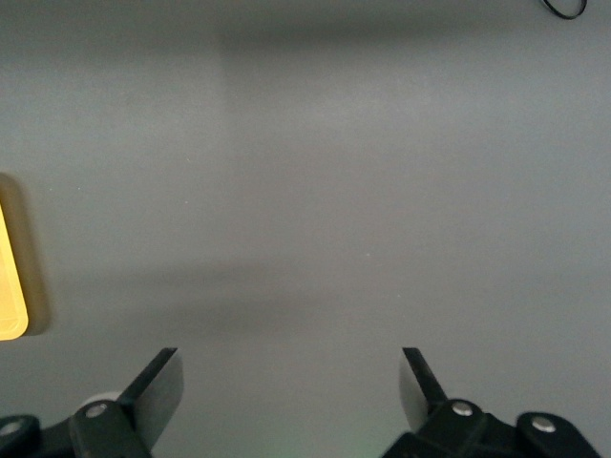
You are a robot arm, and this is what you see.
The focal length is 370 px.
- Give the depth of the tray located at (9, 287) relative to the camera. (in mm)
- About 587 mm.
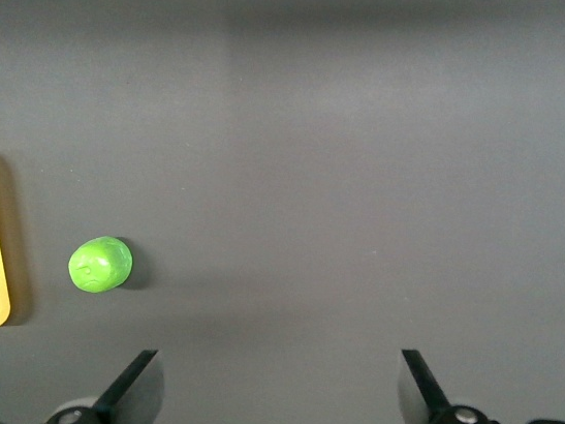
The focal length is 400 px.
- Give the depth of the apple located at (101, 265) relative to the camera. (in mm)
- About 542 mm.
